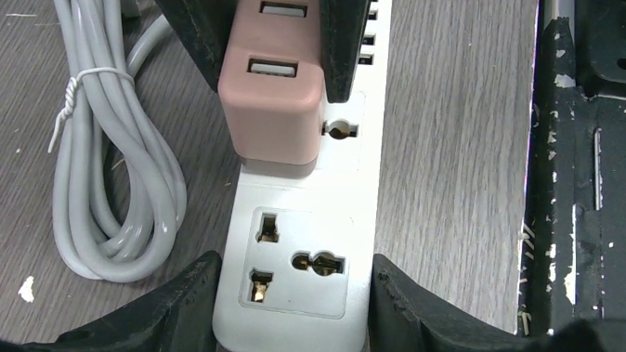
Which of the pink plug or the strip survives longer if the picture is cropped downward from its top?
the strip
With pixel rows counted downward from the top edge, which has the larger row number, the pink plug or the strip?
the strip
